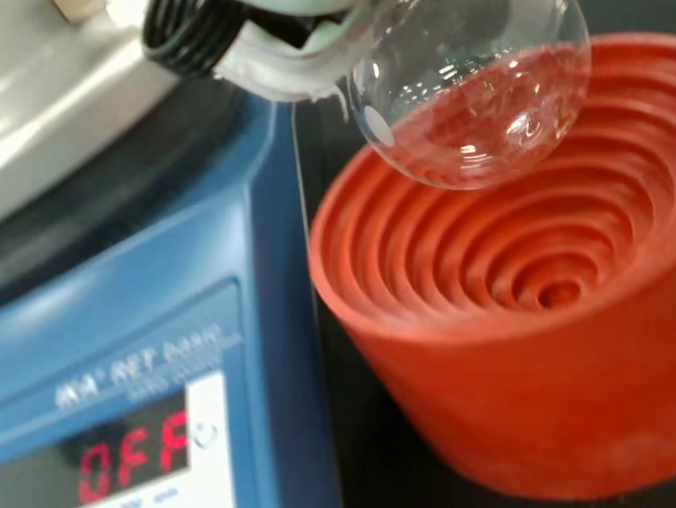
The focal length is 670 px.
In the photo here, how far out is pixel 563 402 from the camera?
0.387 ft

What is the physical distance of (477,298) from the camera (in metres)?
0.16

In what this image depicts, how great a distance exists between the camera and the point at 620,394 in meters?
0.12

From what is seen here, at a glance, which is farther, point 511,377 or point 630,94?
point 630,94

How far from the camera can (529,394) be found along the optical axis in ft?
0.39

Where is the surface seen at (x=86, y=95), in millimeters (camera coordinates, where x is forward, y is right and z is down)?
(171, -63, -40)

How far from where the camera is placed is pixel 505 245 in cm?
16.5

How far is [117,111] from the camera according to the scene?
17.6 centimetres

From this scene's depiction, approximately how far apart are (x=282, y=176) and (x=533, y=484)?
0.317 feet

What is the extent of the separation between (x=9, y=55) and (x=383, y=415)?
0.456 ft

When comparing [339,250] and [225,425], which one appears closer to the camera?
[225,425]

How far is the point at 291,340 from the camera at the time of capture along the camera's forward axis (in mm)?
141

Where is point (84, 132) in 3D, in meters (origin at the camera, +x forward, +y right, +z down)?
(0.172, -0.064, -0.031)

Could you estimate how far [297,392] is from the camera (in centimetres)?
13.4

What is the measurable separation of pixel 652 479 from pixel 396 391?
51mm

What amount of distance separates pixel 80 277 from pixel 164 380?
4.1 cm

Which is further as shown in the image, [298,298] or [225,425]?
[298,298]

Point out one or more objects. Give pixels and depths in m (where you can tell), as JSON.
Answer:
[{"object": "clear round-bottom flask", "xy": [469, 92]}, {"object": "red ribbed stand", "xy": [513, 280], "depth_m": 0.163}]
